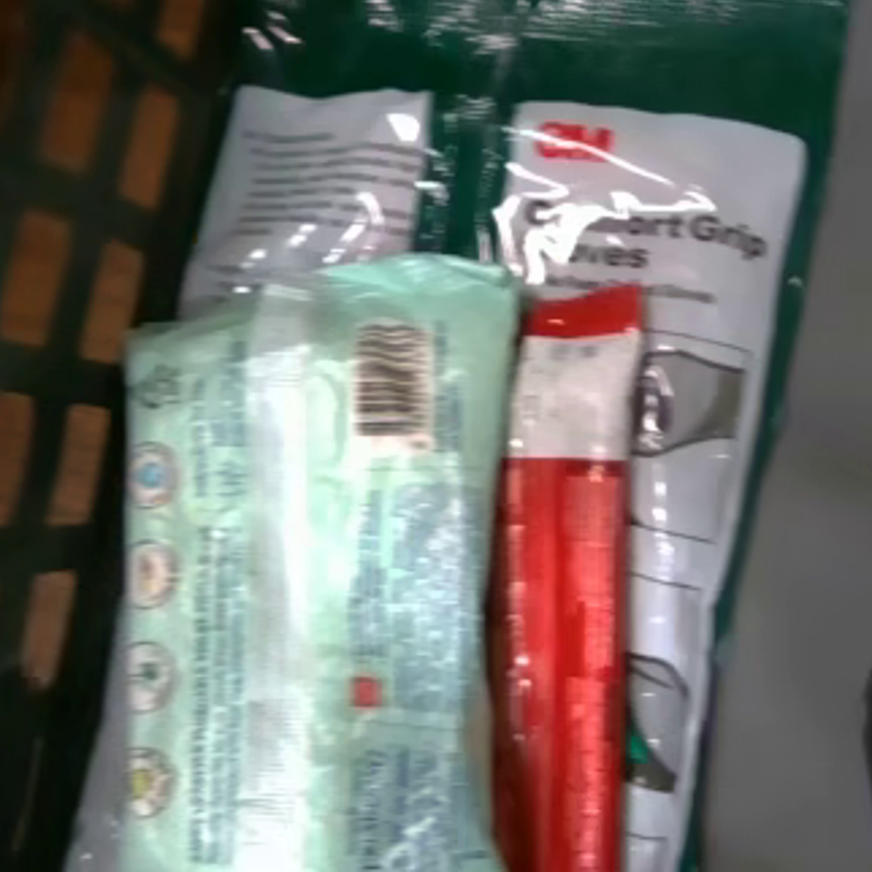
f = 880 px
<question>An arm moving in from the image's right side grabs the first object it reaches horizontally. Which is it, the package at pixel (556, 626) or the green packet at pixel (291, 759)?
1. the green packet
2. the package</question>
<answer>2</answer>
<question>If a cloth is pulled across the picture starting from the left edge, which gets covered first: the barcode or the package?
1. the barcode
2. the package</question>
<answer>1</answer>
